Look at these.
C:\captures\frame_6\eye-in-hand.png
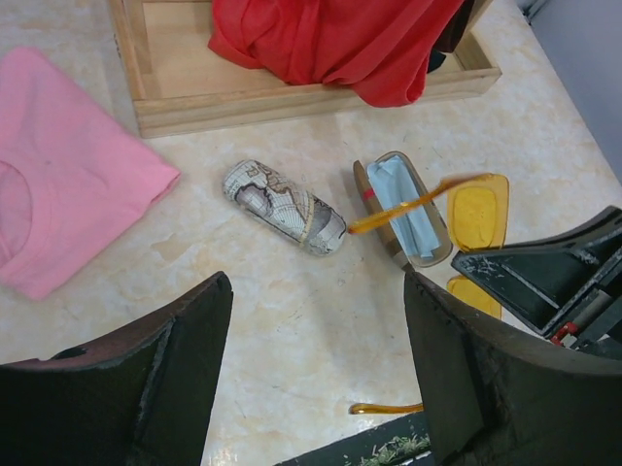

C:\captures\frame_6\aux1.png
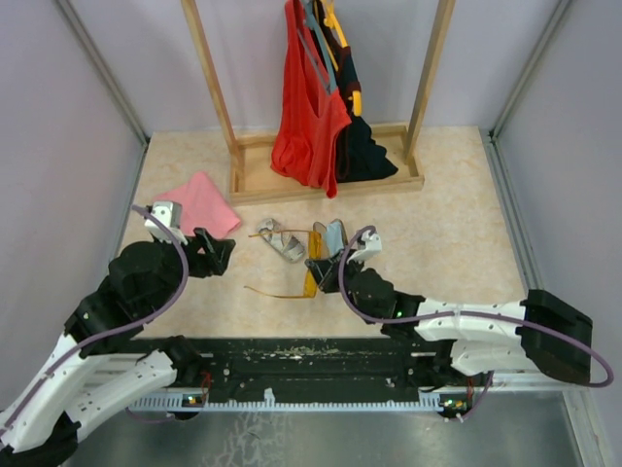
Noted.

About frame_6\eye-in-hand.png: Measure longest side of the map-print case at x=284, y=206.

0.154 m

